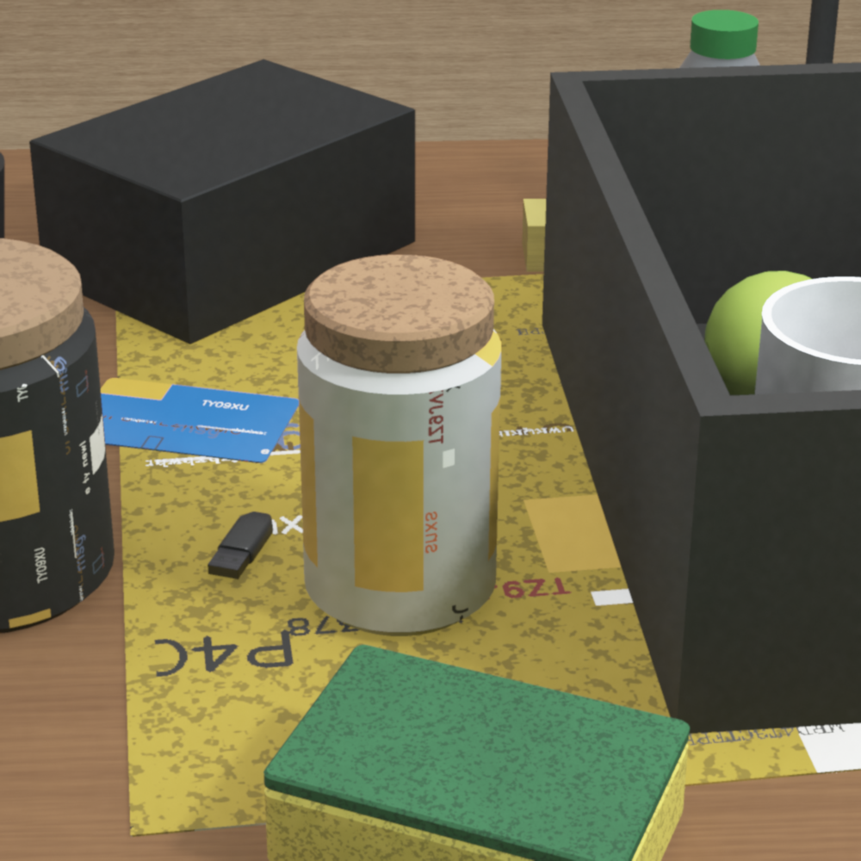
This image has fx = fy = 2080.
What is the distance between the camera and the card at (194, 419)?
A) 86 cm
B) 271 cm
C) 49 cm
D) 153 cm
A) 86 cm
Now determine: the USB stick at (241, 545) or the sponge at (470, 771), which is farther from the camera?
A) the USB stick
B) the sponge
A) the USB stick
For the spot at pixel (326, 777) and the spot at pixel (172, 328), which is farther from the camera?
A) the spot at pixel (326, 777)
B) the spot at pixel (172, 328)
B) the spot at pixel (172, 328)
